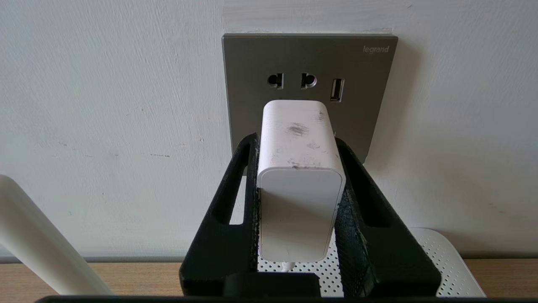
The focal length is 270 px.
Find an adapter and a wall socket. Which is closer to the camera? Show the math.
Adapter: at (299, 168), depth ≈ 8.9 cm
Wall socket: at (309, 63), depth ≈ 13.7 cm
Comparison: 8.9 < 13.7
Answer: adapter
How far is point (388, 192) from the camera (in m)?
0.19
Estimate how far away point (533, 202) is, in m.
0.20
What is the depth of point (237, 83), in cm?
14.2
